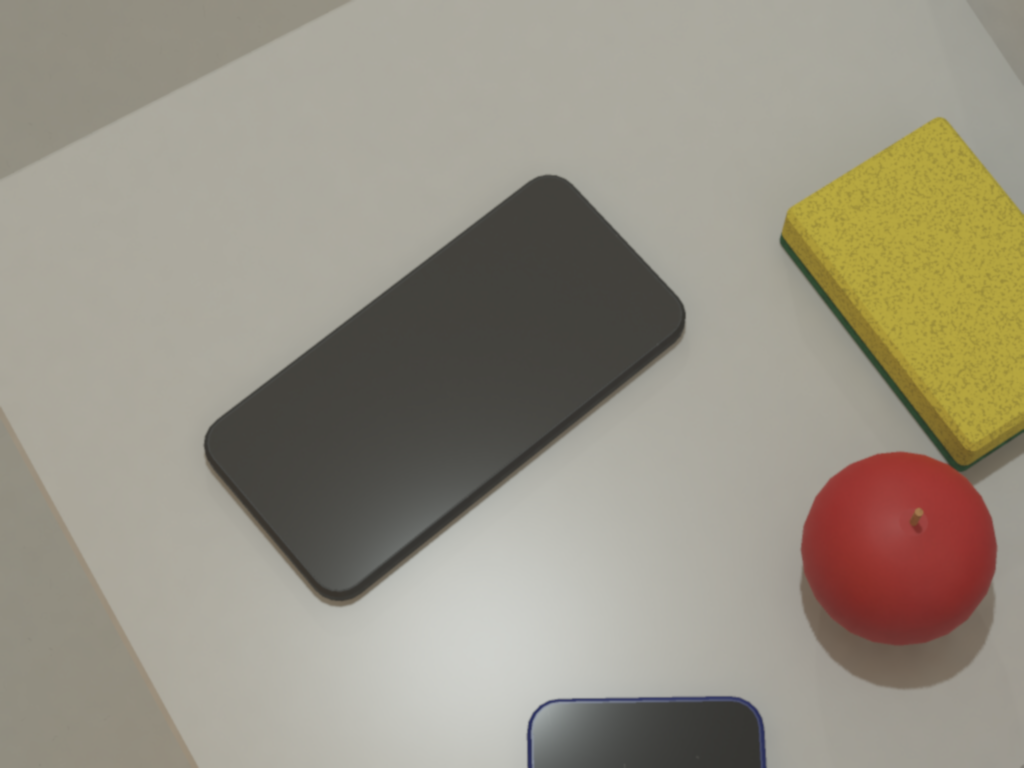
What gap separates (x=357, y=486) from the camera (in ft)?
2.52

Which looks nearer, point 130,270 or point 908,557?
point 908,557

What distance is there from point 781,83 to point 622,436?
146 mm

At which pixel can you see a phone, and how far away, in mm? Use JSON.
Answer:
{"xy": [443, 386], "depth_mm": 780}

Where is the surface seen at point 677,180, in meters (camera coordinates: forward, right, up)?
(0.817, 0.058, 0.072)

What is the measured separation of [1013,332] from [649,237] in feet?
0.42

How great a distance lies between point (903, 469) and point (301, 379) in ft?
0.67

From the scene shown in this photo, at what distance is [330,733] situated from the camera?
2.451 ft

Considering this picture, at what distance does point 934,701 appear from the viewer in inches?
29.60

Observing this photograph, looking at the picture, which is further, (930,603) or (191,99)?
(191,99)

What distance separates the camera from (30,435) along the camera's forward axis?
30.79 inches

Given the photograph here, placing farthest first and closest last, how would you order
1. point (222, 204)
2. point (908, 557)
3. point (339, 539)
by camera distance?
point (222, 204), point (339, 539), point (908, 557)

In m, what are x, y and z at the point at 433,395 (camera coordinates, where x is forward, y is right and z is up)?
(0.779, -0.026, -0.004)

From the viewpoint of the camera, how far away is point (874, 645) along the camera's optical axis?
758mm

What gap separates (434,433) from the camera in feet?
2.54

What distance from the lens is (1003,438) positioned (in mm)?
769

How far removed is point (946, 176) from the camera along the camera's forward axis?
791mm

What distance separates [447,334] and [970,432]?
177 mm
